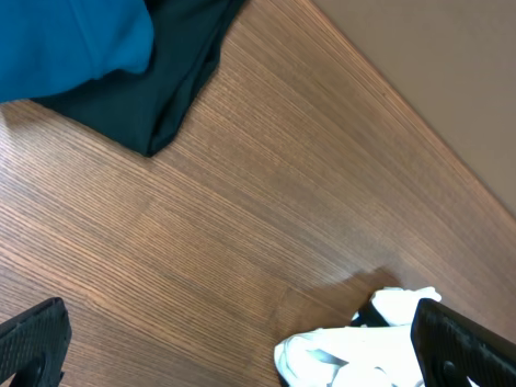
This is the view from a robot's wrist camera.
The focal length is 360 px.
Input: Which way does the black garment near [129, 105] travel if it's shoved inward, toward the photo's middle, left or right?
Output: Right.
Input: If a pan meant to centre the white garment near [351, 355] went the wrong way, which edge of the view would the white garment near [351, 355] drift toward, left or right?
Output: Right.
